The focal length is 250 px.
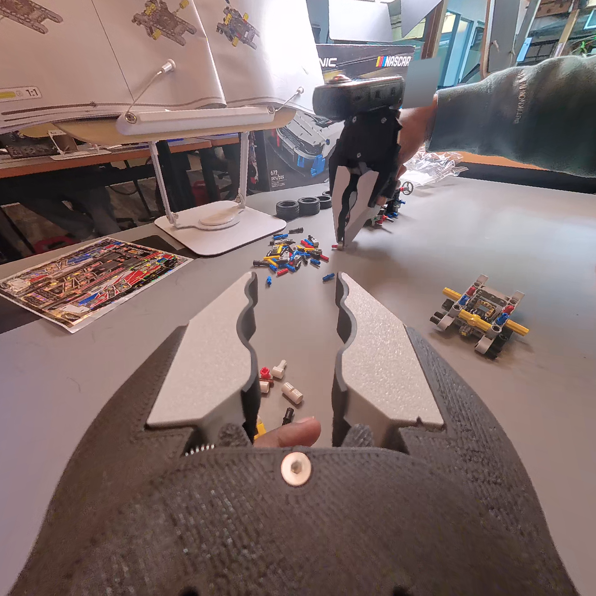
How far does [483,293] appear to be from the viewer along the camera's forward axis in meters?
0.245

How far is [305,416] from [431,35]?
6137 millimetres

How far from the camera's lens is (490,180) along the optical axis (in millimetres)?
630

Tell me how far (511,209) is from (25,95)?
0.683 m

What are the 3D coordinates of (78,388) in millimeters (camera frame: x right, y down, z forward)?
(-174, 72, 199)

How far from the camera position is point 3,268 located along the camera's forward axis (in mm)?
359

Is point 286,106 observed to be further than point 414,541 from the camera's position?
Yes

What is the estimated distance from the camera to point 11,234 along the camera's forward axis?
5.222ft

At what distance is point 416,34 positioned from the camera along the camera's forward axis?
4.032m

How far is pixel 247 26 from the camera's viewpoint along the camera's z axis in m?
0.340

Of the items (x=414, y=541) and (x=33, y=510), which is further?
(x=33, y=510)

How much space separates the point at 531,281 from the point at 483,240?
0.108 meters

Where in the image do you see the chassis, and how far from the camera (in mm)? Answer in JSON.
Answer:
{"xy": [477, 314], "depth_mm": 226}

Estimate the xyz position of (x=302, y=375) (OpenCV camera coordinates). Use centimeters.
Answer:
(0.4, 6.2, 20.1)

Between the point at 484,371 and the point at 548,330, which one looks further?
the point at 548,330

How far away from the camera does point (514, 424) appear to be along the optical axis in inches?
6.51

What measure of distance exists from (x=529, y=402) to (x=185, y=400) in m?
0.227

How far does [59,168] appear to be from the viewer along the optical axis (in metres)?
1.076
